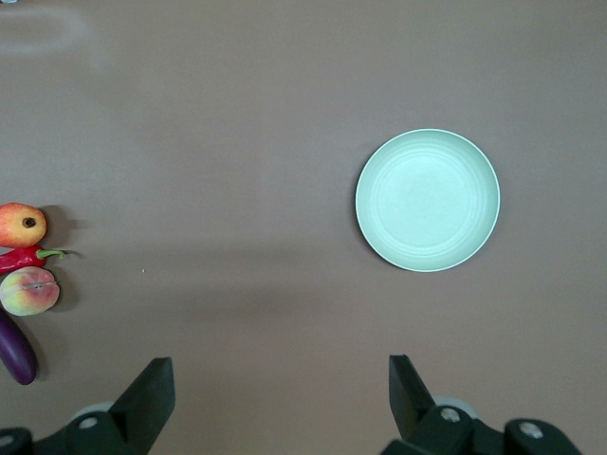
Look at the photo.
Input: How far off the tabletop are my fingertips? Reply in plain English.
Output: The drop is 0.452 meters.
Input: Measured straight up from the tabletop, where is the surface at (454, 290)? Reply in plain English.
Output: It's 0.000 meters up.
